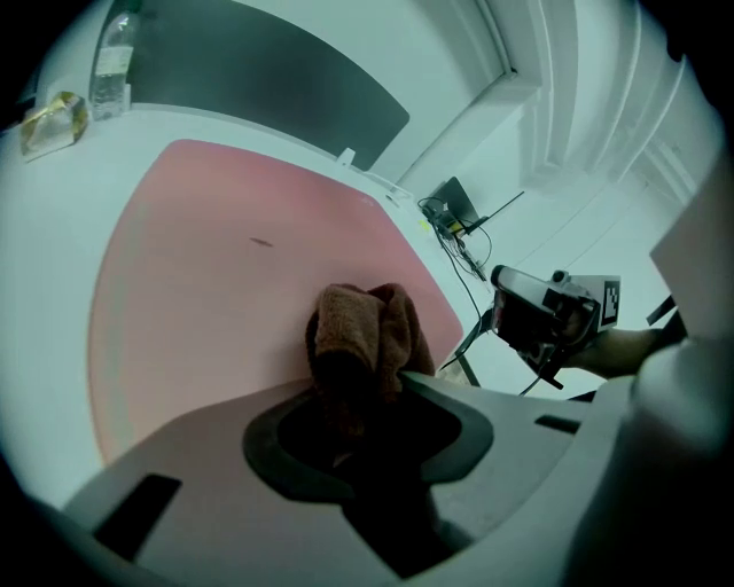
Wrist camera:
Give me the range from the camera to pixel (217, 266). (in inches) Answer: 4.0 inches
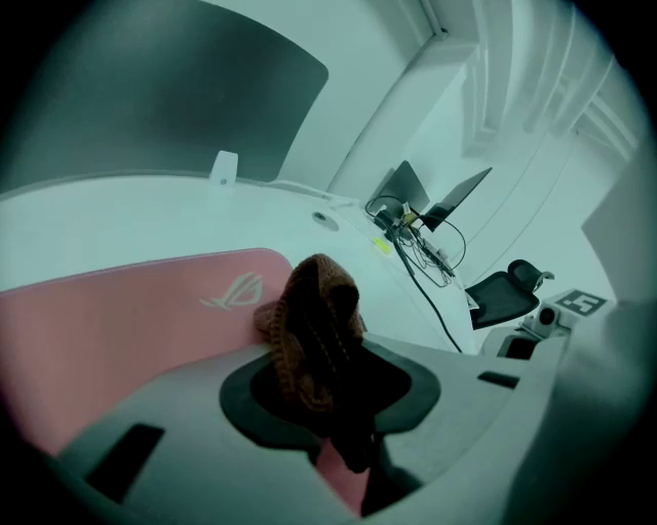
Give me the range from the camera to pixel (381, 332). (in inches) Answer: 7.1 inches
